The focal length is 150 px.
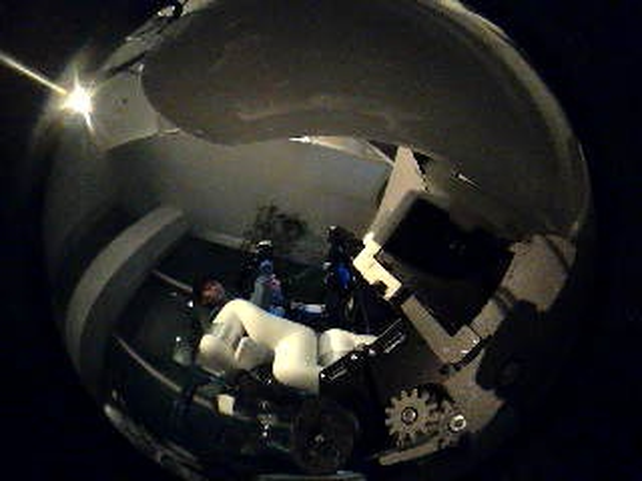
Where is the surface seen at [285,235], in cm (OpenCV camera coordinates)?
(-57.8, -3.7, 252.9)

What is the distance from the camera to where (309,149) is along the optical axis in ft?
5.42

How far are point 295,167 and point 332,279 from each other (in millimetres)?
1431

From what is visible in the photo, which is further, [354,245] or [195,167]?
[195,167]

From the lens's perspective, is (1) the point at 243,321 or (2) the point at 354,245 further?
(2) the point at 354,245

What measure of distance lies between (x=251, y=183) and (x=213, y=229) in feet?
4.60

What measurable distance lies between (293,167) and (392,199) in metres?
1.44

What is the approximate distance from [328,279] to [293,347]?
96.4 centimetres

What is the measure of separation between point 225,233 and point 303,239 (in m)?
1.54

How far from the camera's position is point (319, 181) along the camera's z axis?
6.273ft

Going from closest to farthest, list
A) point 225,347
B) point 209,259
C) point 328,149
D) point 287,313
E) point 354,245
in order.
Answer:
point 225,347
point 287,313
point 354,245
point 328,149
point 209,259

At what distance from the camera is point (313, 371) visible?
0.24m

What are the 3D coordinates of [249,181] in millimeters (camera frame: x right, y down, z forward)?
(-989, -796, 1938)

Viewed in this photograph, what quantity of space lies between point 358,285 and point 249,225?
7.509 ft

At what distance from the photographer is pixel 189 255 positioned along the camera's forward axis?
221.0 cm

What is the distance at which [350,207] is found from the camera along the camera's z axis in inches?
84.01

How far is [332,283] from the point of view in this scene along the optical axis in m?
1.19

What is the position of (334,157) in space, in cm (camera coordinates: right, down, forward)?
(17.1, -98.1, 170.5)

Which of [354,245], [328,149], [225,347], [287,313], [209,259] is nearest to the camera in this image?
[225,347]

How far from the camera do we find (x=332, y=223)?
2.33 meters

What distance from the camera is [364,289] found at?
2.155 feet

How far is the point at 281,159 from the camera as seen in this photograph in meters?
1.74

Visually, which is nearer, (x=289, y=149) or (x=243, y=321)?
(x=243, y=321)
